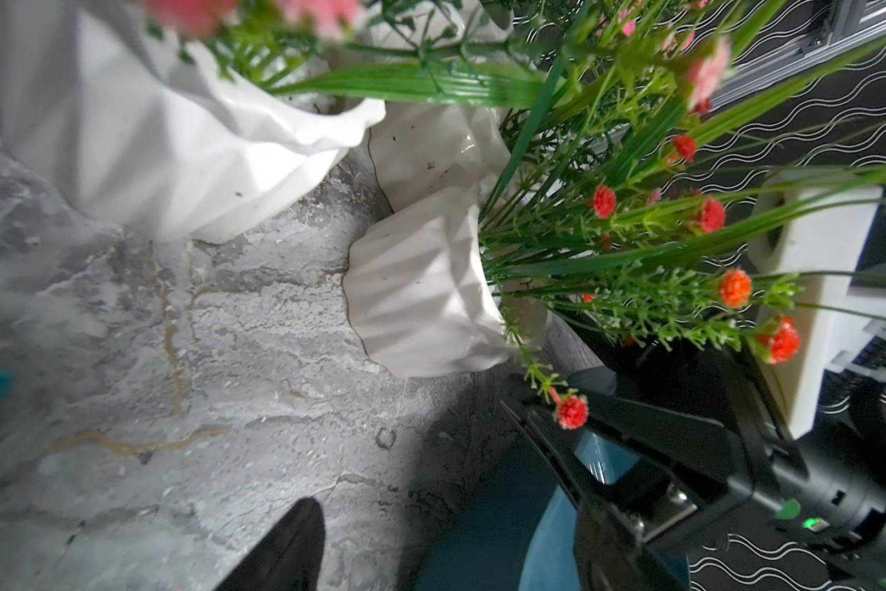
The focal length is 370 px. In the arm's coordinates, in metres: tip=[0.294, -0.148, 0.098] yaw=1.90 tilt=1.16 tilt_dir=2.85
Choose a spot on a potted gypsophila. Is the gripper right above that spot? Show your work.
Potted gypsophila: at (577, 237)
Spot straight below the gripper: (271, 505)
Error right in the image ≈ 0.037 m
Error up in the image ≈ 0.087 m
Image right, in the arm's axes = (cos(yaw), sin(yaw)) = (cos(1.90), sin(1.90)) = (-0.323, 0.946)
Image up, in the arm's axes = (-sin(yaw), cos(yaw)) = (-0.946, -0.323)
Move = error right · image right + error up · image up = 0.037 · (-0.323, 0.946) + 0.087 · (-0.946, -0.323) = (-0.094, 0.007) m
Target = tip + move = (0.294, -0.148) + (-0.094, 0.007) = (0.200, -0.141) m
Distance to move = √((-0.094)² + 0.007²) = 0.094 m
Lined up (within 0.02 m)? 0.094 ≥ 0.02, so no
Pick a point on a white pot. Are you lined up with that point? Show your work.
White pot: at (424, 314)
Spot straight below the gripper: (271, 505)
Error right in the image ≈ 0.032 m
Error up in the image ≈ 0.073 m
Image right, in the arm's axes = (cos(yaw), sin(yaw)) = (cos(1.90), sin(1.90)) = (-0.323, 0.946)
Image up, in the arm's axes = (-sin(yaw), cos(yaw)) = (-0.946, -0.323)
Move = error right · image right + error up · image up = 0.032 · (-0.323, 0.946) + 0.073 · (-0.946, -0.323) = (-0.079, 0.007) m
Target = tip + move = (0.294, -0.148) + (-0.079, 0.007) = (0.215, -0.141) m
Distance to move = √((-0.079)² + 0.007²) = 0.079 m
Lined up (within 0.02 m)? 0.079 ≥ 0.02, so no
